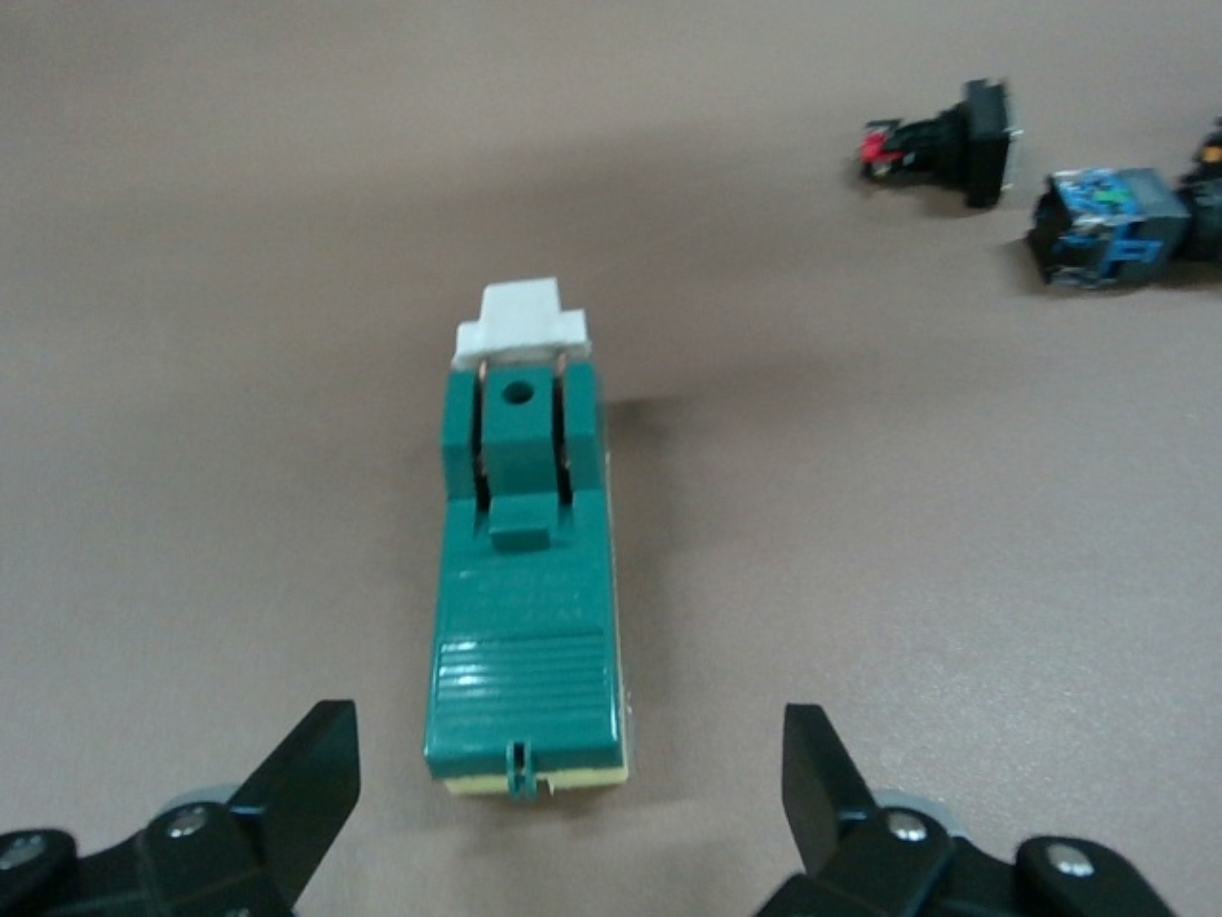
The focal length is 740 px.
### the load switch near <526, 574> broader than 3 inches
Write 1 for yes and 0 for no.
0

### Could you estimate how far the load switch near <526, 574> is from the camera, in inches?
around 7.3 inches

